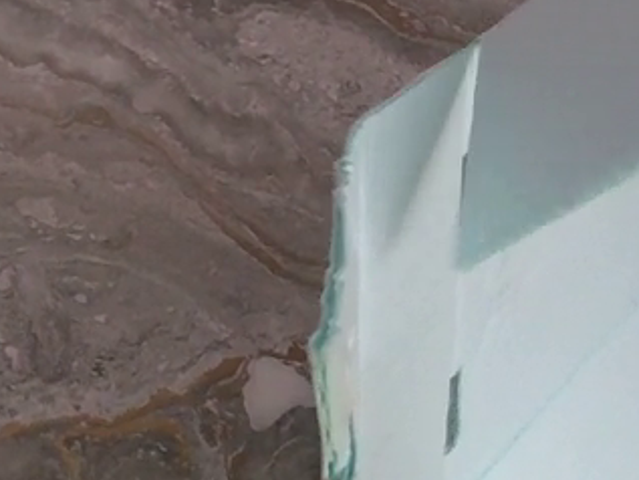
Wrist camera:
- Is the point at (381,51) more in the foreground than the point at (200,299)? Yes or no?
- no
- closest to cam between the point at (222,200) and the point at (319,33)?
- Looks like the point at (222,200).
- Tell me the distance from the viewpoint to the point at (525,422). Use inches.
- About 8.2 in.
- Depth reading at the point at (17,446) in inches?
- 6.8 in, roughly.
